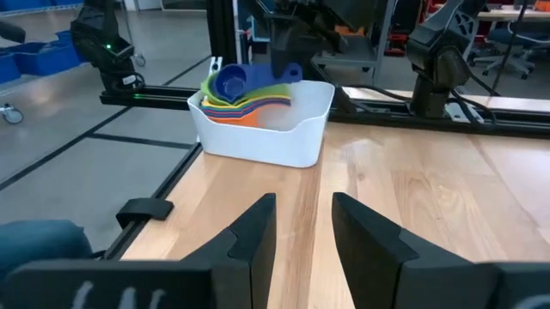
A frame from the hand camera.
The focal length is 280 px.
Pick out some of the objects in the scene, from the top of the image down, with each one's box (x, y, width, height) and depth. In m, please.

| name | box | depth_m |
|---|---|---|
| office chair | [471, 21, 79, 59] | 2.667 |
| blue storage bin | [8, 41, 72, 35] | 2.464 |
| blue storage bin | [0, 51, 21, 32] | 2.428 |
| blue measuring cup | [212, 63, 90, 41] | 0.404 |
| green plastic scoop | [201, 72, 89, 34] | 0.422 |
| white plastic bin | [188, 81, 146, 86] | 0.366 |

